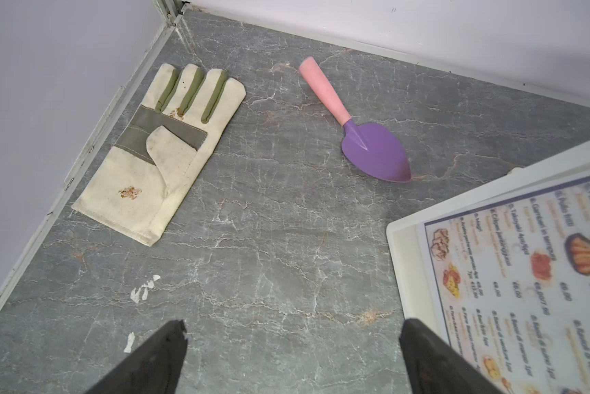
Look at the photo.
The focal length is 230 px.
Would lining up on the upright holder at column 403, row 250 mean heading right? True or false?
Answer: True
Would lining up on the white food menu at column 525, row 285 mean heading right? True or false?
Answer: True
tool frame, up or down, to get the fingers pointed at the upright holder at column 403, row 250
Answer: Down
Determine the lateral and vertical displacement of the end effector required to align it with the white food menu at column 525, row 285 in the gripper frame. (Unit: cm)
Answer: Right 15 cm, down 2 cm
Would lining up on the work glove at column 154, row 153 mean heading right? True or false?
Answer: False
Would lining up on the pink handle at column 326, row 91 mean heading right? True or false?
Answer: True
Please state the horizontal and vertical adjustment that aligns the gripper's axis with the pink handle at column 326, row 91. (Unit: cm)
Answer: Right 5 cm, up 7 cm
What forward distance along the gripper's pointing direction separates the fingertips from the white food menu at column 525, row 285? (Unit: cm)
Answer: ~4 cm
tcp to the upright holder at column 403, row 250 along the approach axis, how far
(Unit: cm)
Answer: ~14 cm
